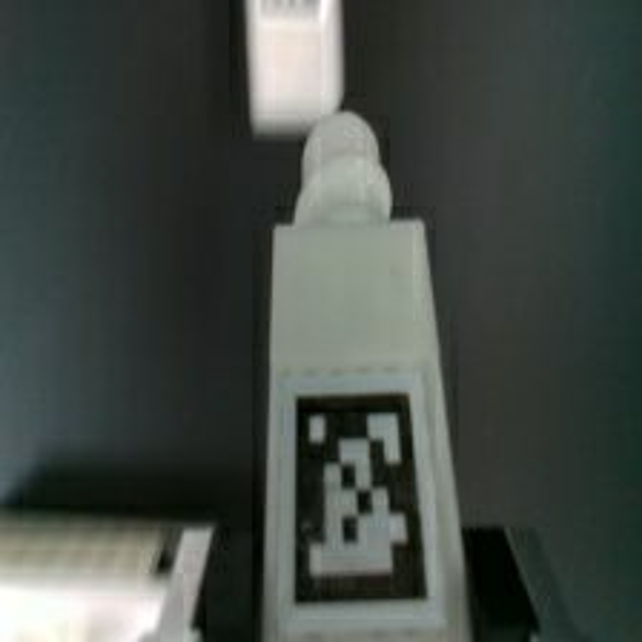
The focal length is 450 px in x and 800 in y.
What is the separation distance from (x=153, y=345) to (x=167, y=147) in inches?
1.77

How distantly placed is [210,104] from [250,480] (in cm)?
8.9

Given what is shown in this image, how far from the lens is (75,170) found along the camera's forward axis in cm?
17.5

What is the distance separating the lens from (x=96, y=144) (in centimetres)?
17.5

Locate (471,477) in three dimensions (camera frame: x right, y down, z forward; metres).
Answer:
(0.067, 0.041, 0.207)

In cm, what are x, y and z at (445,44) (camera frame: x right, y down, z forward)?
(5.0, -6.3, 18.8)

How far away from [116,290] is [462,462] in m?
0.154

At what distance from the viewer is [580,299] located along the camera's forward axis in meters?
0.206

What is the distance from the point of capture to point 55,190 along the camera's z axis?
17.4cm

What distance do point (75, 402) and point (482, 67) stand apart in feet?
0.605

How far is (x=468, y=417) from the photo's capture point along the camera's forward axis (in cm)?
20.6

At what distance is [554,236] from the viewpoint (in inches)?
8.00

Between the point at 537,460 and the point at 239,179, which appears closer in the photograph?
the point at 239,179

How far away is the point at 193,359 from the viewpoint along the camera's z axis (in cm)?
18.8

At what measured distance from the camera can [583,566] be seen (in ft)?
0.718

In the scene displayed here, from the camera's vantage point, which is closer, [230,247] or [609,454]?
[230,247]

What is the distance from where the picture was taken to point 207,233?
18.4 cm

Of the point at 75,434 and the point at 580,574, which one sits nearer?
the point at 75,434

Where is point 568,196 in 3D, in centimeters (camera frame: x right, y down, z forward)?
(10.8, -3.0, 20.2)

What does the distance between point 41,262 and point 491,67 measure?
0.187m
